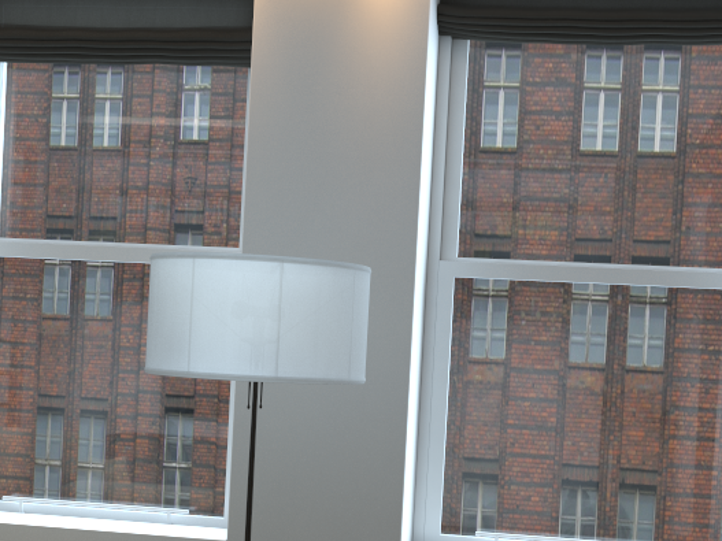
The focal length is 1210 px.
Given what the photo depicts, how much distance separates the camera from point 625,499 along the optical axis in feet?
15.9

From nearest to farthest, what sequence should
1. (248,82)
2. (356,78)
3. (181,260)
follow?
1. (181,260)
2. (356,78)
3. (248,82)

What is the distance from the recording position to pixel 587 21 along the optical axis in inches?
192

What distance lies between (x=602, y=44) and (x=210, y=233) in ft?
5.93

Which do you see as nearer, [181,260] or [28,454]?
[181,260]

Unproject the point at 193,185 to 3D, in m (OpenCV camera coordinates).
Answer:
(-0.72, -0.36, 5.28)

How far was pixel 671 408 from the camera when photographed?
4.83 m

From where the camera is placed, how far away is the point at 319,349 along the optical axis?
360 cm

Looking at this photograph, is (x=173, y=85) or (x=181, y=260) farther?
(x=173, y=85)

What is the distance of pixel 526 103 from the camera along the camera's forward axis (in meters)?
5.05

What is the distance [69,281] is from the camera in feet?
17.4

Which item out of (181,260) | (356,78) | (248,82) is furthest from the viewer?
(248,82)

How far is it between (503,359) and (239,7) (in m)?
1.84

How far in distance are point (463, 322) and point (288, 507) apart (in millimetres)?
1043

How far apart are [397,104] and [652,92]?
106 cm

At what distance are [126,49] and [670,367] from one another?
2.62 meters

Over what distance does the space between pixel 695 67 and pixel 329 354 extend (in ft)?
7.30

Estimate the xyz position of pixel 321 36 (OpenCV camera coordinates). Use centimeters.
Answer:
(-15, -91, 484)

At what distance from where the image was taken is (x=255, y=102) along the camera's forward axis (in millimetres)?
4868

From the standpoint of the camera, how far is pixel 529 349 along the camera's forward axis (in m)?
4.94

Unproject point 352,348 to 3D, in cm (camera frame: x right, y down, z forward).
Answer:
(-2, 24, 372)

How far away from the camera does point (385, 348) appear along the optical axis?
4712mm

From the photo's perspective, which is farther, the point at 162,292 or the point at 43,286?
the point at 43,286
